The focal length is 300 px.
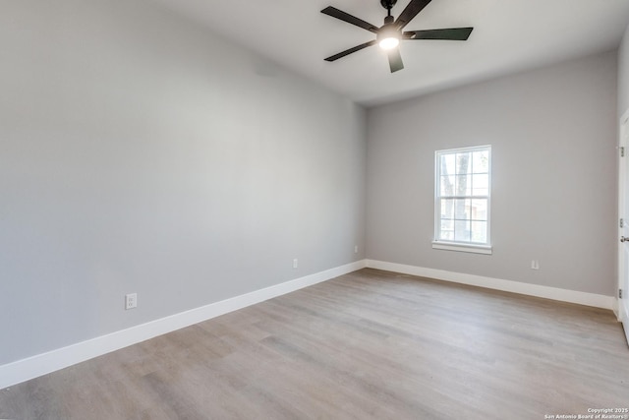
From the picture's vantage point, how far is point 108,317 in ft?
7.91

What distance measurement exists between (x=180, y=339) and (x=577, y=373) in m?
3.09

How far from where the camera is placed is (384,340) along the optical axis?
262 centimetres

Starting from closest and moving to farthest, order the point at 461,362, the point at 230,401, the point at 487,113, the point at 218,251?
the point at 230,401 → the point at 461,362 → the point at 218,251 → the point at 487,113

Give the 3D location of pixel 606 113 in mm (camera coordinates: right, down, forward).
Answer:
(3345, -1102, 3424)

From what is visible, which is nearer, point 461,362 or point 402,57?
point 461,362

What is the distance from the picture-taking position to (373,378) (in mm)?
2057

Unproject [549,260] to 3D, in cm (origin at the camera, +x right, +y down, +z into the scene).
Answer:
(297, 63, 378)

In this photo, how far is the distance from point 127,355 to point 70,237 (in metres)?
1.01

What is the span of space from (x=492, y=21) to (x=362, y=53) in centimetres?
129

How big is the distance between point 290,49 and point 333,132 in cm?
162

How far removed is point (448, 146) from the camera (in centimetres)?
457

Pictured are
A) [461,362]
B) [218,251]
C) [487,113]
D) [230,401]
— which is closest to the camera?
[230,401]

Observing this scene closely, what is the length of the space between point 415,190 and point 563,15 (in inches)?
107

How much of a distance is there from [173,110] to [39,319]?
193cm

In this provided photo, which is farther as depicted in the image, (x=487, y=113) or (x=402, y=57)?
(x=487, y=113)

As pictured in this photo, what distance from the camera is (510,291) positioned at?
13.2 ft

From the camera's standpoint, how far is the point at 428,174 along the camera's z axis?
481cm

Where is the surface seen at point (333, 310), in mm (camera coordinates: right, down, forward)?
(215, 1125, 3359)

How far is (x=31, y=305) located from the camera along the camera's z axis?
2.07 metres

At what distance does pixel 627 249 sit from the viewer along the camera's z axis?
105 inches

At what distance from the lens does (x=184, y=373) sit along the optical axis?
2125 mm

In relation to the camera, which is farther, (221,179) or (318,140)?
(318,140)
